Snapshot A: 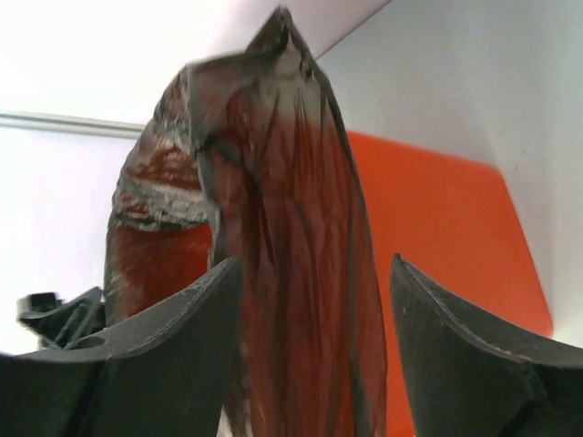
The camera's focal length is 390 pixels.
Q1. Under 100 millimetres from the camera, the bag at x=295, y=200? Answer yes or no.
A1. No

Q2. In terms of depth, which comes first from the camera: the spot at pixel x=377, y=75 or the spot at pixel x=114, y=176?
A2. The spot at pixel x=377, y=75

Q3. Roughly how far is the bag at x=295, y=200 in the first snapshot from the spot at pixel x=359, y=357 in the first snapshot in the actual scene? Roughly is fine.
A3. Approx. 88 millimetres

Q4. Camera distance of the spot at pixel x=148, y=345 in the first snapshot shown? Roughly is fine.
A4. Approx. 70 millimetres

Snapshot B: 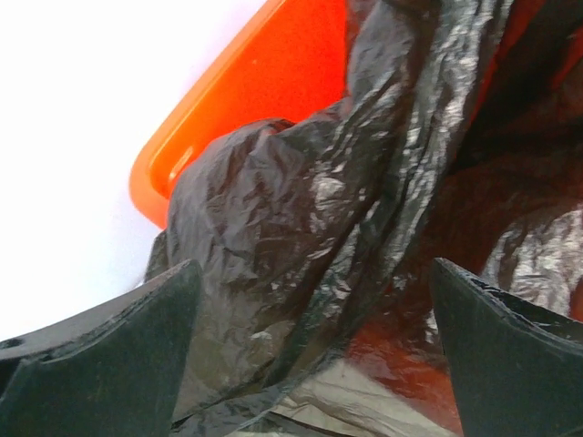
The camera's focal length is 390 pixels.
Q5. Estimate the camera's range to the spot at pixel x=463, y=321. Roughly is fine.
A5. Approx. 109 millimetres

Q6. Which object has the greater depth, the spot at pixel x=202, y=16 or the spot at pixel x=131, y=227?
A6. The spot at pixel x=131, y=227

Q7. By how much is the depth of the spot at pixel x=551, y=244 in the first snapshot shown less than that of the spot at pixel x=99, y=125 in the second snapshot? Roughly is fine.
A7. 149 millimetres

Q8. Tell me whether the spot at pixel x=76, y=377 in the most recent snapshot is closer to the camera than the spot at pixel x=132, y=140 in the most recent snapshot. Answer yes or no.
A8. Yes

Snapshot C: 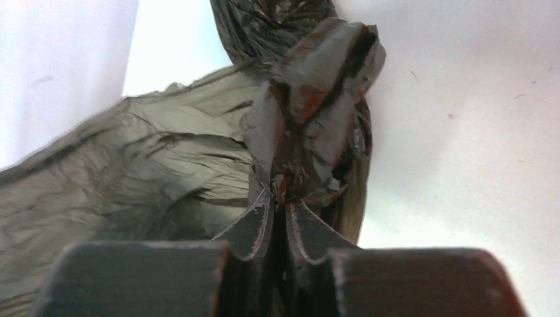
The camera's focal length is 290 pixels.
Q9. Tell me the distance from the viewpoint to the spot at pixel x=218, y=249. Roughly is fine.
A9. Approx. 34 millimetres

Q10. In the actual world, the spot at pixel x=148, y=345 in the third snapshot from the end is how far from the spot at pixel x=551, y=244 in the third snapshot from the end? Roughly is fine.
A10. Approx. 466 millimetres

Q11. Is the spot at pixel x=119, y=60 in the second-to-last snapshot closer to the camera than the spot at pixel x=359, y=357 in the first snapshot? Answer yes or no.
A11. No

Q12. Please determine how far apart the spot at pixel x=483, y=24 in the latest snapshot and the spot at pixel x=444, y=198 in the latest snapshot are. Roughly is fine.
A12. Approx. 178 millimetres

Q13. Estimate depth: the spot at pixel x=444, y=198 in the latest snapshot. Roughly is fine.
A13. Approx. 303 millimetres

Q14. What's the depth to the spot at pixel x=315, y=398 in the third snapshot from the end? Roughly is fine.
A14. Approx. 190 millimetres

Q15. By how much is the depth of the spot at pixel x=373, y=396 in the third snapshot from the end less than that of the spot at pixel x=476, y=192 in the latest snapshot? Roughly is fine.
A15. 91 millimetres

